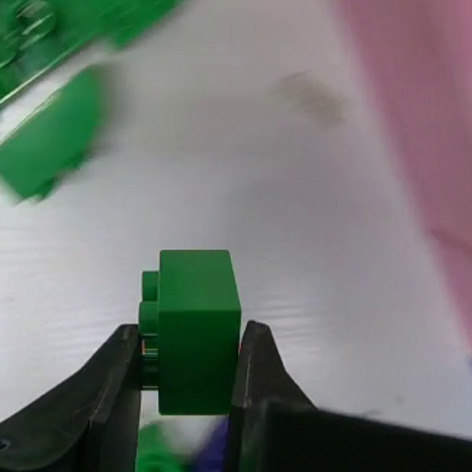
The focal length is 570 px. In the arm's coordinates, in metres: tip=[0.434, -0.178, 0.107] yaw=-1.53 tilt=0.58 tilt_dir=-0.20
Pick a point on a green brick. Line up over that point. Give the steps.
Green brick: at (25, 19)
Where the gripper would land: (137, 249)
Offset right in the image ≈ -0.036 m
Offset up in the image ≈ 0.086 m
Image right, in the arm's axes = (cos(yaw), sin(yaw)) = (cos(-1.53), sin(-1.53)) = (0.041, -0.999)
Image up, in the arm's axes = (-sin(yaw), cos(yaw)) = (0.999, 0.041)
Move = offset right · image right + offset up · image up = -0.036 · (0.041, -0.999) + 0.086 · (0.999, 0.041) = (0.084, 0.039) m
Goal = tip + move = (0.434, -0.178) + (0.084, 0.039) = (0.518, -0.139) m
Length of the move = √(0.084² + 0.039²) = 0.093 m
Already lined up (within 0.02 m)? 0.093 ≥ 0.02, so no
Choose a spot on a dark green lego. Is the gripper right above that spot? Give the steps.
Dark green lego: at (189, 308)
Where the gripper would land: (137, 249)
Offset right in the image ≈ 0.005 m
Offset up in the image ≈ 0.016 m (measured in the arm's xy plane; from this camera angle, the point appears below the landing spot)
Image right, in the arm's axes = (cos(yaw), sin(yaw)) = (cos(-1.53), sin(-1.53)) = (0.041, -0.999)
Image up, in the arm's axes = (-sin(yaw), cos(yaw)) = (0.999, 0.041)
Move = offset right · image right + offset up · image up = 0.005 · (0.041, -0.999) + 0.016 · (0.999, 0.041) = (0.016, -0.004) m
Goal = tip + move = (0.434, -0.178) + (0.016, -0.004) = (0.450, -0.182) m
Length of the move = √(0.016² + (-0.004)²) = 0.016 m
Lined up (within 0.02 m)? 0.016 < 0.02, so yes
